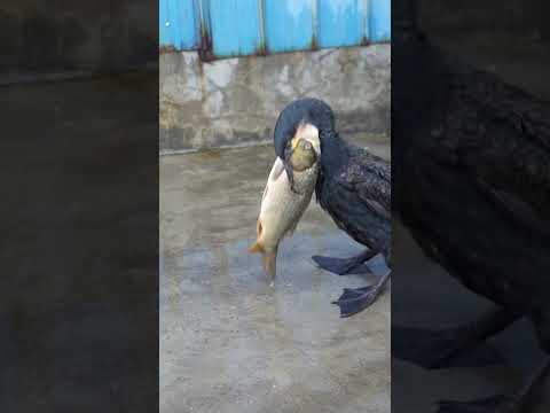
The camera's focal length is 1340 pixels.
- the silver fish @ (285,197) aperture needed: 0.11 metres
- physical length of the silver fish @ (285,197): 0.35 metres
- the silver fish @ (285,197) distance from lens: 3.19 metres
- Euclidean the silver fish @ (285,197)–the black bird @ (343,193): 0.14 metres
